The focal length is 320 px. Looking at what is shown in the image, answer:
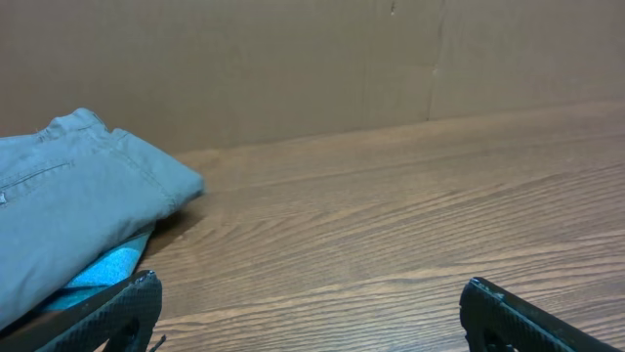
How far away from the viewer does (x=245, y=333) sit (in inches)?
10.56

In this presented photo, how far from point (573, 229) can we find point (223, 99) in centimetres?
53.7

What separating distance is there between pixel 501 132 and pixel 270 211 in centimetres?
46.5

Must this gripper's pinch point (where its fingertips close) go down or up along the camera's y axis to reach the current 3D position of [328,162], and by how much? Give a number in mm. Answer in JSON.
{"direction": "up", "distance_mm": 57}

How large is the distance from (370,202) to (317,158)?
0.495 feet

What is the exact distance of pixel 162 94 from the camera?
0.537m

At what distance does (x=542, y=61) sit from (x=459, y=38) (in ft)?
0.673

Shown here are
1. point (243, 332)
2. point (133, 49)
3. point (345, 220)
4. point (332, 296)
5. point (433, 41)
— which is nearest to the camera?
point (243, 332)

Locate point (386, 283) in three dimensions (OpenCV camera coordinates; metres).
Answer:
(0.070, 0.103, 0.307)

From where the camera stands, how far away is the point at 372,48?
0.567 meters

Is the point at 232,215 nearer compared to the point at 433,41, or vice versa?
the point at 232,215

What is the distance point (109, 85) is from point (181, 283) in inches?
14.92

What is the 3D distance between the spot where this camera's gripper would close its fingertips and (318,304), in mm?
212

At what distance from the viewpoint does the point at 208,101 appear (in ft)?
1.831

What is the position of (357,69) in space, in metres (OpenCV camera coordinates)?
(0.081, -0.196, 0.581)

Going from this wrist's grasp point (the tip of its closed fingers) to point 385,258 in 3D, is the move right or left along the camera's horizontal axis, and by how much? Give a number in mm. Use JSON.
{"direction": "right", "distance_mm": 77}

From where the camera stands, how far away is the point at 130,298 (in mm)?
80

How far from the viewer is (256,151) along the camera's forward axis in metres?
0.584

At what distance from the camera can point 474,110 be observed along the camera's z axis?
0.674 metres

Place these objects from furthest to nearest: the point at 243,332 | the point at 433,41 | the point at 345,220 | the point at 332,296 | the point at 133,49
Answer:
1. the point at 433,41
2. the point at 133,49
3. the point at 345,220
4. the point at 332,296
5. the point at 243,332

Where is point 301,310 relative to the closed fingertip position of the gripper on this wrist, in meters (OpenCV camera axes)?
(-0.010, 0.087, 0.190)

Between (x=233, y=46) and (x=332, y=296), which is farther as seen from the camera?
(x=233, y=46)

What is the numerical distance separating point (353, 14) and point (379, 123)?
213 mm

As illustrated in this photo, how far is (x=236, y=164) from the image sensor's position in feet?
1.774

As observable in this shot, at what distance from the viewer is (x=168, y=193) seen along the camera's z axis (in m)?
0.357

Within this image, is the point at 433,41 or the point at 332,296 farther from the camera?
the point at 433,41

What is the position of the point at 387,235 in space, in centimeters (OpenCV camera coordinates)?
(8.5, 6.7, 36.6)
